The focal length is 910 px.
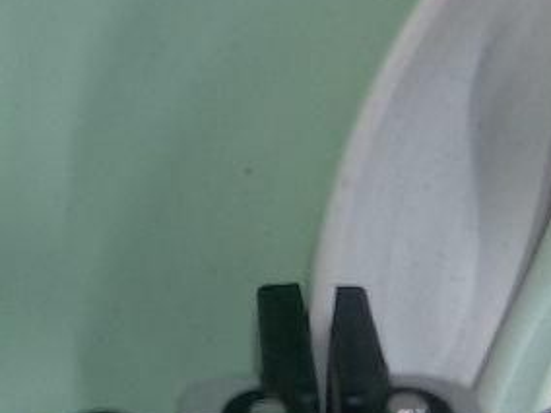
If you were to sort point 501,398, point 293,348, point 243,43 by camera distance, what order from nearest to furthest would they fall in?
point 293,348
point 243,43
point 501,398

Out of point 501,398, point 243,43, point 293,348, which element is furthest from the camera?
point 501,398

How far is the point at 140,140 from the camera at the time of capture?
6.31 inches

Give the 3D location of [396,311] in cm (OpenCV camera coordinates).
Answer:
(2.2, 1.9, 16.9)

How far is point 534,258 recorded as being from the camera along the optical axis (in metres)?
0.176

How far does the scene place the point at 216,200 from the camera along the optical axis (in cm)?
16.7

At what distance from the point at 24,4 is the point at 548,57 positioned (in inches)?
3.71

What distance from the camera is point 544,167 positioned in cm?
17.3

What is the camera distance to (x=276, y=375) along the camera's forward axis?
0.430ft

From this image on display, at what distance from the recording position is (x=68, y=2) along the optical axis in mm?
151

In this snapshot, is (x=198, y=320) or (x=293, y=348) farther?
(x=198, y=320)

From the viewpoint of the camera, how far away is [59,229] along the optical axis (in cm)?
16.2

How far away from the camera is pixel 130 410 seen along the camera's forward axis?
0.174 meters

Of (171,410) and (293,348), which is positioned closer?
(293,348)

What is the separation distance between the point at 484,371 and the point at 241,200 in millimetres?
58

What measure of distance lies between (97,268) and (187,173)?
0.024 metres

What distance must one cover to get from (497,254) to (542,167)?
1.9 cm

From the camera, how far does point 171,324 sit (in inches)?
6.70

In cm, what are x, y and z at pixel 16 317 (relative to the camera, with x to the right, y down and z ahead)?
(-4.7, 2.0, 16.4)

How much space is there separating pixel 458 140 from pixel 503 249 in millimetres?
24

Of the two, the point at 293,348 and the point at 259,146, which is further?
the point at 259,146

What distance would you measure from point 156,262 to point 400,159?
4.8 centimetres

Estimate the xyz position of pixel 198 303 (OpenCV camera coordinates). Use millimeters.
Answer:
(-14, 18, 171)
